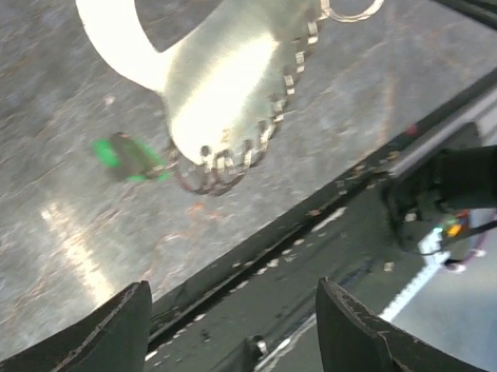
Operator: Splitting the photo into two halves along a vertical line through the gripper, is the green-tagged key near (125,158) found in the right or left part?
Robot: left
Operator: To approach the green-tagged key near (125,158) from its side facing away from the gripper, should you come in from the left or right, in the camera's view?
Robot: left
